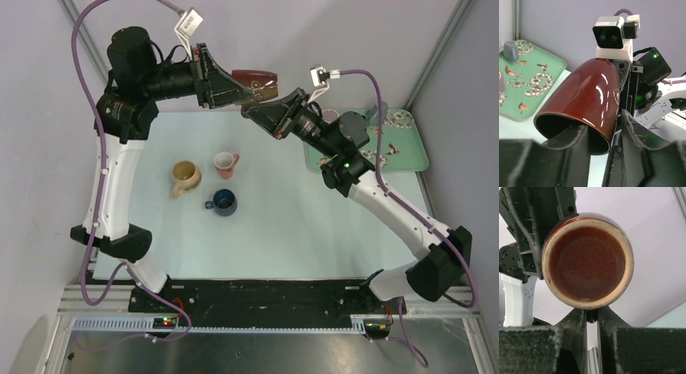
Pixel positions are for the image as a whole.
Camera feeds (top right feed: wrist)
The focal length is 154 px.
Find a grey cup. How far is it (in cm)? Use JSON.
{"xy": [510, 49], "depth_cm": 71.8}
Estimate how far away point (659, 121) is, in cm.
99.1
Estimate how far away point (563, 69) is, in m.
0.882
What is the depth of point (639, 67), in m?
0.227
